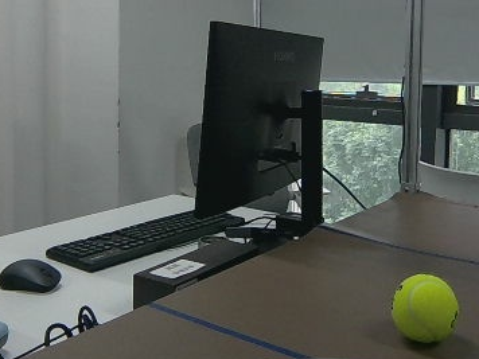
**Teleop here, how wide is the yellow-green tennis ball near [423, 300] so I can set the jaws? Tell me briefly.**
Close to 6.6 cm.

